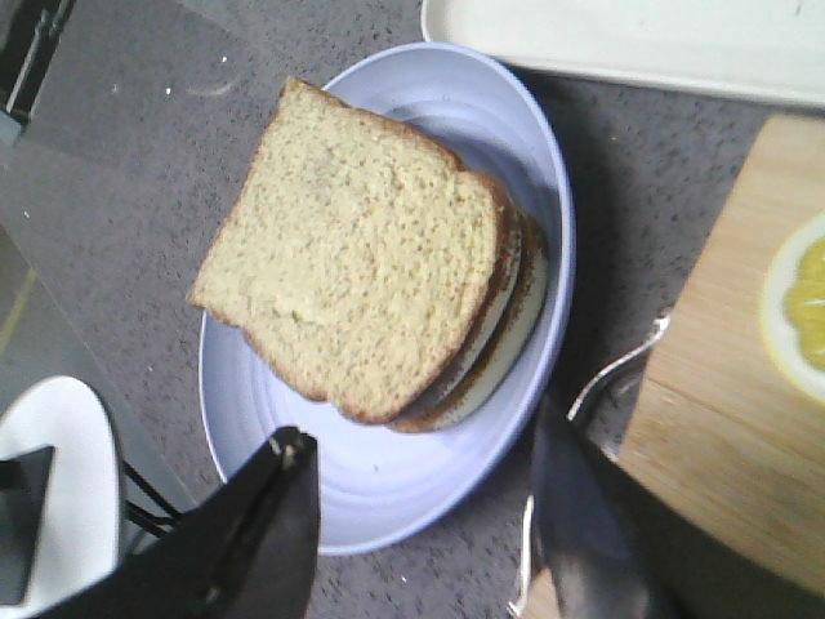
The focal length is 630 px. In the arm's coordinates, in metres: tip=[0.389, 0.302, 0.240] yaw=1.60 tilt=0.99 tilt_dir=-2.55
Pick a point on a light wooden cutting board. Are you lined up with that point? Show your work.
Light wooden cutting board: at (726, 439)
Spot straight below the gripper: (657, 510)
Offset right in the picture ≈ 0.026 m
Offset up in the picture ≈ 0.015 m
Picture right, in the arm's axes = (cos(yaw), sin(yaw)) = (cos(1.60), sin(1.60)) = (-0.029, 1.000)
Picture up, in the arm's axes = (-sin(yaw), cos(yaw)) = (-1.000, -0.029)
Move = offset right × picture right + offset up × picture up = 0.026 × (-0.029, 1.000) + 0.015 × (-1.000, -0.029) = (-0.016, 0.026) m
New position = tip + move = (0.389, 0.302) + (-0.016, 0.026) = (0.373, 0.328) m
Distance to move = √((-0.016)² + 0.026²) = 0.031 m
Lined up (within 0.02 m)? 0.031 ≥ 0.02, so no
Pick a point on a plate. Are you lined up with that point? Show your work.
Plate: at (388, 482)
Spot straight below the gripper: (657, 510)
Offset right in the picture ≈ -0.109 m
Offset up in the picture ≈ 0.018 m
Picture right, in the arm's axes = (cos(yaw), sin(yaw)) = (cos(1.60), sin(1.60)) = (-0.029, 1.000)
Picture up, in the arm's axes = (-sin(yaw), cos(yaw)) = (-1.000, -0.029)
Move = offset right × picture right + offset up × picture up = -0.109 × (-0.029, 1.000) + 0.018 × (-1.000, -0.029) = (-0.015, -0.110) m
New position = tip + move = (0.389, 0.302) + (-0.015, -0.110) = (0.374, 0.192) m
Distance to move = √((-0.015)² + (-0.110)²) = 0.111 m
Lined up (within 0.02 m)? 0.111 ≥ 0.02, so no
